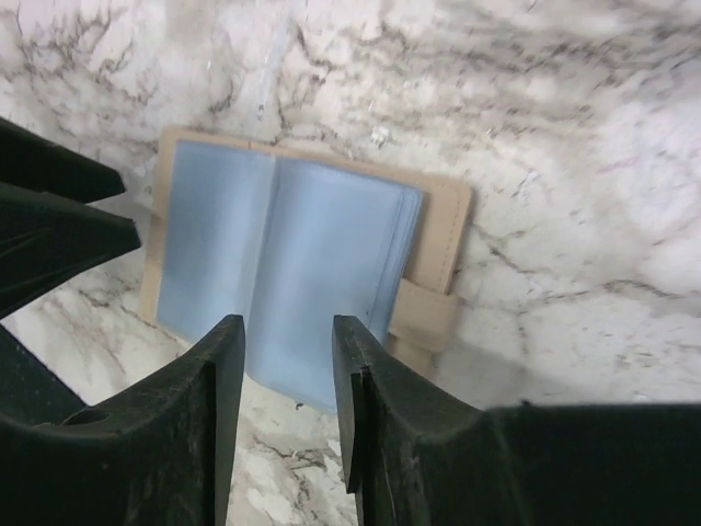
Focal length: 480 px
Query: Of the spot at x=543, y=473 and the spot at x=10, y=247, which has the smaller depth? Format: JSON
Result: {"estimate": "spot at x=543, y=473"}
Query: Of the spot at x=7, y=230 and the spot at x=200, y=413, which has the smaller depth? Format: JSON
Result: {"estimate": "spot at x=200, y=413"}
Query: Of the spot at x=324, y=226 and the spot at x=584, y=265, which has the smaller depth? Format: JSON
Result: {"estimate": "spot at x=584, y=265"}
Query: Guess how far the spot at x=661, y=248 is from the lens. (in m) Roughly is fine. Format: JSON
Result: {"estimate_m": 0.15}
